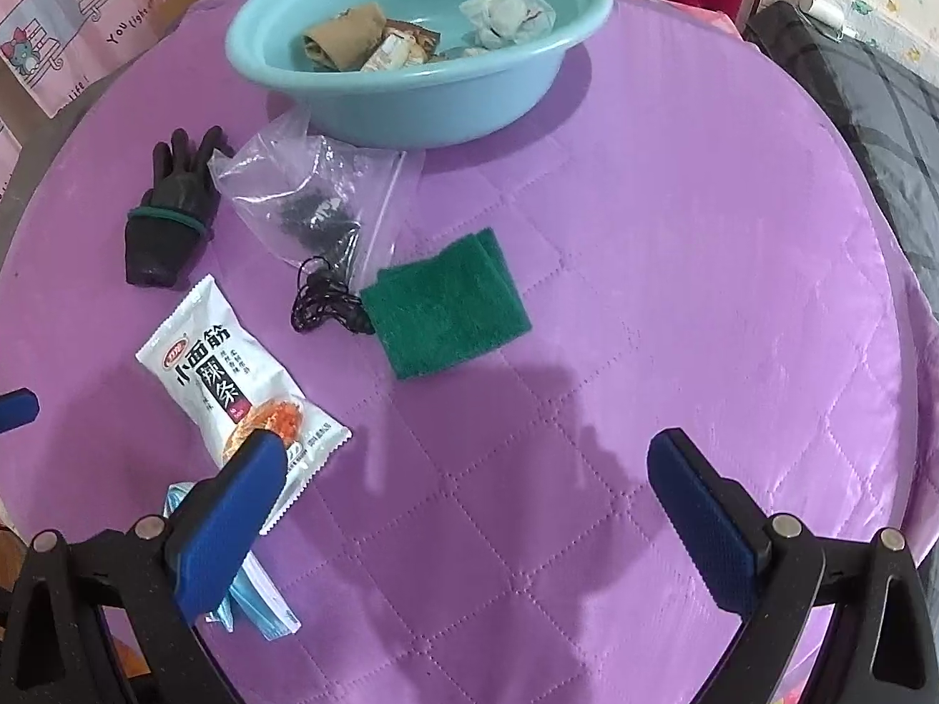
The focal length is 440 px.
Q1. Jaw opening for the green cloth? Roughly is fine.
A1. around 74mm

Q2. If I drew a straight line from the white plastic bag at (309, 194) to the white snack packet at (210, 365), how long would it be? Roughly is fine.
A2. around 111mm

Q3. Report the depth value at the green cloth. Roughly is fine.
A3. around 225mm

